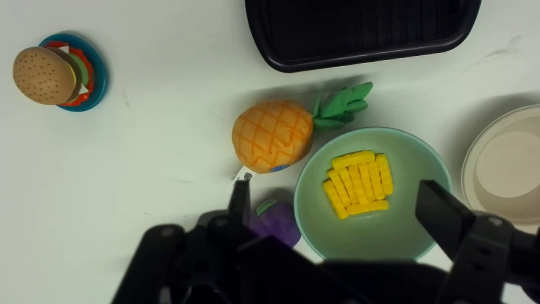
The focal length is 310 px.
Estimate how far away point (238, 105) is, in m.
0.404
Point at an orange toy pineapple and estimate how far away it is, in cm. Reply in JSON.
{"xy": [272, 135], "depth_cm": 33.5}
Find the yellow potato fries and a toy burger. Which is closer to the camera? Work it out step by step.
Yellow potato fries: at (358, 181), depth ≈ 39.7 cm
Toy burger: at (47, 75), depth ≈ 34.9 cm
Comparison: 34.9 < 39.7
Closer to the camera: toy burger
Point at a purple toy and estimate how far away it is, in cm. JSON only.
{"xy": [278, 222], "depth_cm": 38.5}
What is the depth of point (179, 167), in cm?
43.1
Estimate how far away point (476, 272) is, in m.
0.082
